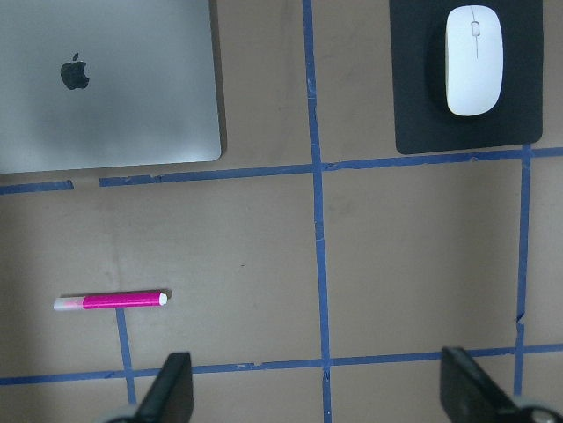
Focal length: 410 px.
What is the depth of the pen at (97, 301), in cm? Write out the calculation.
True span ≈ 13.9 cm
Edge pixels: (54, 303), (167, 298)
Span in pixels = √((167 - 54)² + (303 - 298)²) = 113 px
Distance = focal length · true span / span in pixels = 410 · 13.9 / 113 = 50.4 cm
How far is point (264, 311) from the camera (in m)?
0.496
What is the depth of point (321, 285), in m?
0.490
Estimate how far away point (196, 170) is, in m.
0.468
